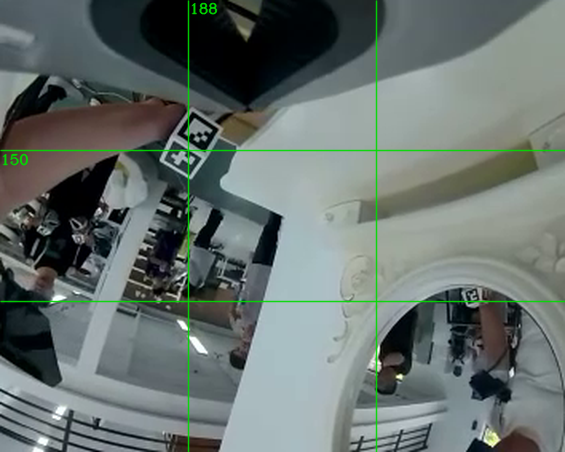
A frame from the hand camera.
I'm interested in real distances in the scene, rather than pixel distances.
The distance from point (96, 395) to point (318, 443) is 302cm.
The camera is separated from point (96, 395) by 197cm.
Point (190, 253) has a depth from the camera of 402cm.
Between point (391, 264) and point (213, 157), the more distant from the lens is point (213, 157).
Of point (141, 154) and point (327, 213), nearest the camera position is point (327, 213).
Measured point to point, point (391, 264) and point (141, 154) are 256cm apart.
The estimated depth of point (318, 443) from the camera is 50cm.
